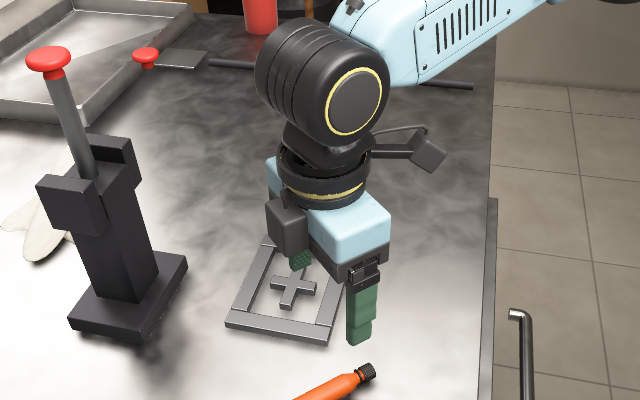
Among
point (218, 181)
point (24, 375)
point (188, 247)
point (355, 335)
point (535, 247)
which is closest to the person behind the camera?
point (355, 335)

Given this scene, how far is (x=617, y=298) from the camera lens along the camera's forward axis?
1.909 meters

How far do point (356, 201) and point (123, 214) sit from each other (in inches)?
13.17

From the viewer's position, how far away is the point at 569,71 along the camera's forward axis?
9.555ft

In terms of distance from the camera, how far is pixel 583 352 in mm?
1756

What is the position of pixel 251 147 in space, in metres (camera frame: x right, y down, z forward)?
(-0.119, -0.091, 1.019)

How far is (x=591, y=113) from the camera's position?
2.767 m

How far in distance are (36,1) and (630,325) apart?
1.927 m

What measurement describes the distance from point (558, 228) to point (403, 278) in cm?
159.6

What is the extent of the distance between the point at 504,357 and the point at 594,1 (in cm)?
180.2

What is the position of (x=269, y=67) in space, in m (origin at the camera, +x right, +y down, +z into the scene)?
(-0.033, -0.085, 0.379)

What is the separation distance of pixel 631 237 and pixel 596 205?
0.626 feet

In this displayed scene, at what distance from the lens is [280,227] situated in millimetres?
430

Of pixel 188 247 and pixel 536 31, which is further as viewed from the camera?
pixel 536 31

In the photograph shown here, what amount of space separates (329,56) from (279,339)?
17.31 inches

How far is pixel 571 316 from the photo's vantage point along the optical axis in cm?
186.0

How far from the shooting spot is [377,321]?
0.721m

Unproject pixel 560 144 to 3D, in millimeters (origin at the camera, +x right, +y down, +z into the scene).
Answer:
(1057, -244, 2582)

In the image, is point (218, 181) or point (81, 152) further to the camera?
point (218, 181)

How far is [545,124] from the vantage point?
2708mm

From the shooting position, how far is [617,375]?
5.552 ft

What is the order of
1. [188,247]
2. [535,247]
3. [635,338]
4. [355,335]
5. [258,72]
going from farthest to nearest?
[535,247] → [635,338] → [188,247] → [355,335] → [258,72]

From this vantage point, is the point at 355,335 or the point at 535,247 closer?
the point at 355,335
